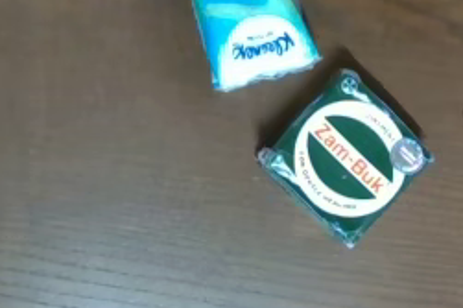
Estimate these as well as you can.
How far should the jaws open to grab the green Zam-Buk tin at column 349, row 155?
2.4 inches

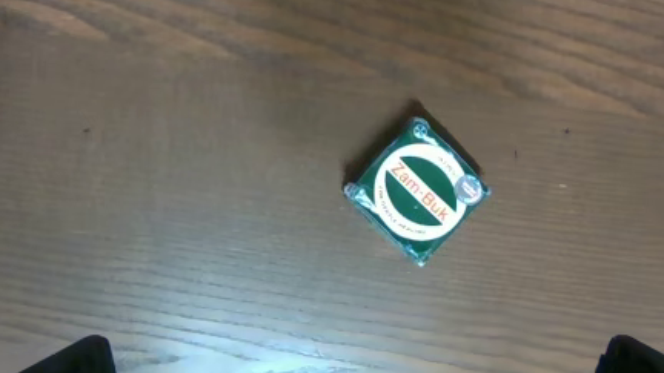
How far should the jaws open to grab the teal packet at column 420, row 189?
2.5 inches

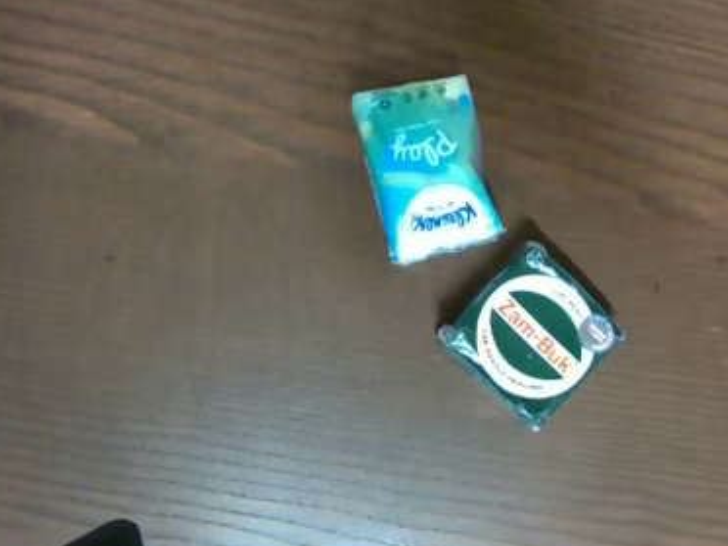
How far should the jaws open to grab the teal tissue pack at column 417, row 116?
1.9 inches

